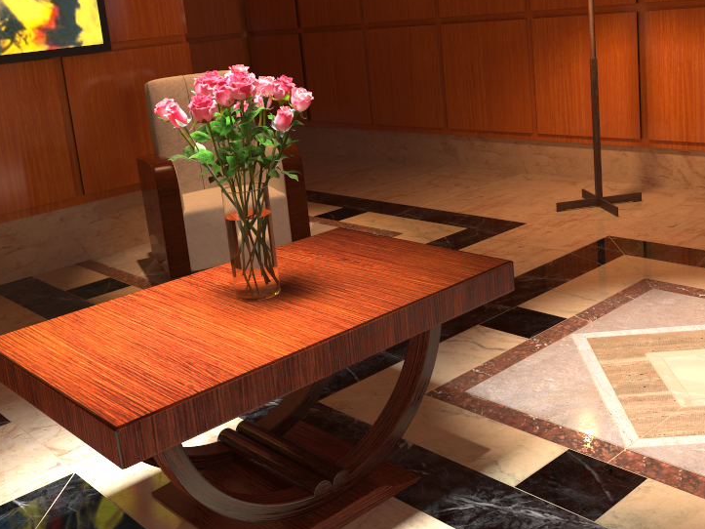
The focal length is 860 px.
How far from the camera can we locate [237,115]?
2.23 metres

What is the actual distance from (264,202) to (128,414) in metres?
0.69

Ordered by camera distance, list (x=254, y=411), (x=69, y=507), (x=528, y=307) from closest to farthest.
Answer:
(x=69, y=507), (x=254, y=411), (x=528, y=307)

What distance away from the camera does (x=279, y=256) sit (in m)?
2.60

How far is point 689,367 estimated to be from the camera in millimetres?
2824

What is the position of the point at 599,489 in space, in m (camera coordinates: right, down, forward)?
(0.62, 0.56, 2.23)

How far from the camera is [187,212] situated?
13.7 feet

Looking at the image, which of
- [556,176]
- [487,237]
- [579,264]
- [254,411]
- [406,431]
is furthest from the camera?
[556,176]

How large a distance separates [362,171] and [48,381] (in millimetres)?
4827

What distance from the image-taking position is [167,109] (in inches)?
80.8

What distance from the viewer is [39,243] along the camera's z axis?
4.65 m

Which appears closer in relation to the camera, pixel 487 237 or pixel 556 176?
pixel 487 237

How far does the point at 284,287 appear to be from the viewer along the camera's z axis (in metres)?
2.31

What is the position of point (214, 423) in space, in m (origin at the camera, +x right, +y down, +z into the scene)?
(-0.28, 0.31, 1.76)

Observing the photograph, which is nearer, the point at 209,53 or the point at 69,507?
the point at 69,507

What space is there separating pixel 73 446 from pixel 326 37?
4927mm

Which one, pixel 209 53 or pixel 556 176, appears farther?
pixel 209 53

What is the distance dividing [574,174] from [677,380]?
3026mm

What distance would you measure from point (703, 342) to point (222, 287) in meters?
1.70

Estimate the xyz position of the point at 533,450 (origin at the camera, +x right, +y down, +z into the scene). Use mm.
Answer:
(502, 511, 2440)

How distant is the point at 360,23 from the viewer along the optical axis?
6.67 m

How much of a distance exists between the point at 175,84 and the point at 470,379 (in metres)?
2.43

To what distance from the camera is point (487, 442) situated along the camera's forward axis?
251cm
